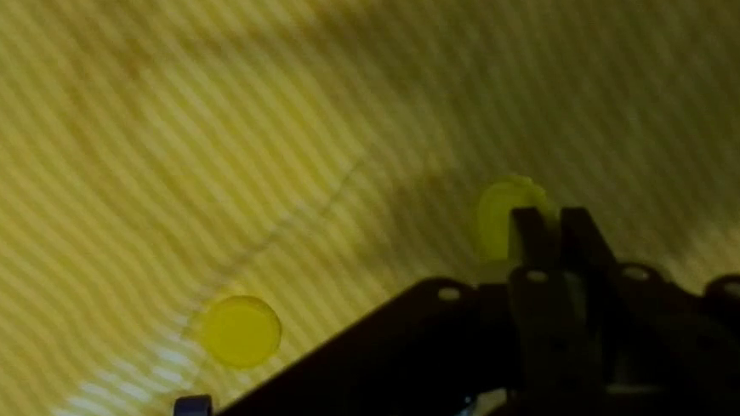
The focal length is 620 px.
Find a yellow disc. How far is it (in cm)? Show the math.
Location: (240, 327)
Edges: (213, 304), (267, 358)
Span in pixels = √((267 − 213)² + (358 − 304)²) = 76 px
Actual span ≈ 3.3 cm
Depth = focal length × actual span ÷ span in pixels = 620 × 3.3 ÷ 76 = 26.9 cm
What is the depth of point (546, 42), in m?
0.243
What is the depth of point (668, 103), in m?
0.243
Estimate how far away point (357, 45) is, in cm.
24.1
